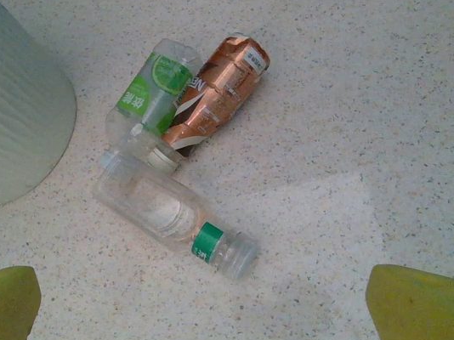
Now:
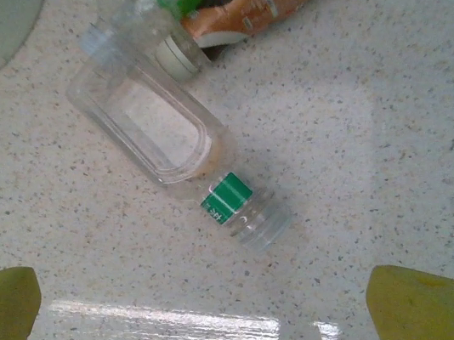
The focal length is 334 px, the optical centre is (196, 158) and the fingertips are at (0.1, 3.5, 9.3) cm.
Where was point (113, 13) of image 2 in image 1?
[118, 141]
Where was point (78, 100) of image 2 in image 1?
[101, 196]
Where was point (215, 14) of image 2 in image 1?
[180, 128]
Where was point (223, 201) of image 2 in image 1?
[204, 243]
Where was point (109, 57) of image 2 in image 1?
[117, 165]
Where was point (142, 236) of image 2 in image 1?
[157, 294]
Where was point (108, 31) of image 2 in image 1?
[116, 151]
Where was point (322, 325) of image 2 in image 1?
[311, 338]
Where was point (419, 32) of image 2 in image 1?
[315, 113]
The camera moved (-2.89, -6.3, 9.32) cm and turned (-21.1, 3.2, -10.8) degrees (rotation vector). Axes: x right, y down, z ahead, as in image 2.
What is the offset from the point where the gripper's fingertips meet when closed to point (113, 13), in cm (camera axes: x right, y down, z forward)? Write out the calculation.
Same point in image 1: (118, 141)
Lens distortion: small
With the camera's turn undone = (118, 141) rotated by (21.1, -3.2, 10.8) degrees = (107, -10)
Disparity in y = -10 - 13 = -23 px
Pixels from centre = -10 - 158 = -168 px
Depth = (focal length * move down - pixels from centre * move ahead) / disparity = (334 * (-6.3) - (-168) * 9.32) / (-23) = (-2104.2 - (-1565.76)) / (-23) = -538.44 / (-23) = 23.4 cm
Right of the camera = (x - centre x) * depth / focal length = (113 - 196) * 23.4 / 334 = -5.8 cm
Down from the camera = (y - centre y) * depth / focal length = (13 - 158) * 23.4 / 334 = -10.2 cm
Offset = (right, down, depth) - fingertips = (-5.8, -10.2, 23.4) - (0.1, 3.5, 9.3) = (-5.9, -13.7, 14.1) cm
Between the fingers? no
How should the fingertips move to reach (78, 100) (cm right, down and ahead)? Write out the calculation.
Same point in image 1: (101, 196)
Lens distortion: small
With the camera's turn undone = (101, 196) rotated by (21.1, -3.2, 10.8) degrees = (83, 49)
Disparity in y = 49 - 100 = -51 px
Pixels from centre = 49 - 158 = -109 px
Depth = (focal length * move down - pixels from centre * move ahead) / disparity = (334 * (-6.3) - (-109) * 9.32) / (-51) = (-2104.2 - (-1015.88)) / (-51) = -1088.32 / (-51) = 21.3 cm
Right of the camera = (x - centre x) * depth / focal length = (78 - 196) * 21.3 / 334 = -7.5 cm
Down from the camera = (y - centre y) * depth / focal length = (100 - 158) * 21.3 / 334 = -3.7 cm
Offset = (right, down, depth) - fingertips = (-7.5, -3.7, 21.3) - (0.1, 3.5, 9.3) = (-7.6, -7.2, 12.0) cm
Between the fingers? no
